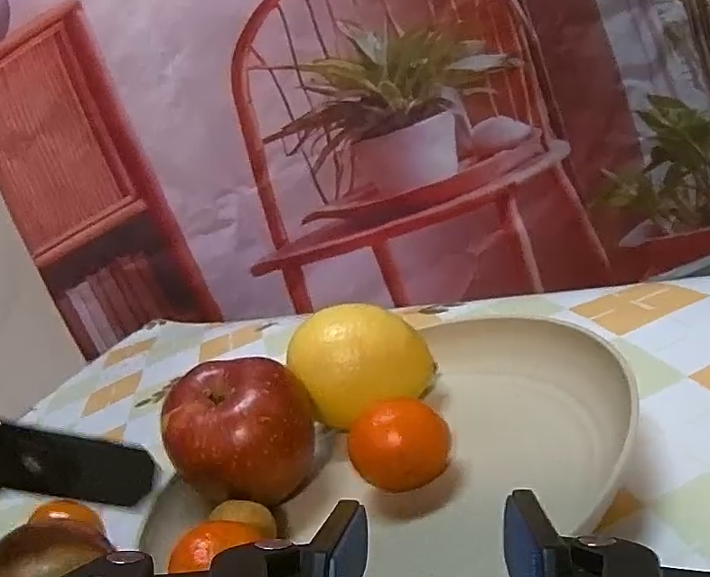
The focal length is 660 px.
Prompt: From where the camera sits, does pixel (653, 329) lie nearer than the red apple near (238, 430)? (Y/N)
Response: N

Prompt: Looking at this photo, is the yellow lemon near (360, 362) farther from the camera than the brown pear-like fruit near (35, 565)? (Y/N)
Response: Y

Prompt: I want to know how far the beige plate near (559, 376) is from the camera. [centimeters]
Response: 25.6 cm

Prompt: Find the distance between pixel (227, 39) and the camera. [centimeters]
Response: 80.6 cm

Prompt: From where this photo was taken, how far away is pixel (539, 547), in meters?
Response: 0.098 m

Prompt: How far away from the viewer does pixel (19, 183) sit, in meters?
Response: 0.814 m

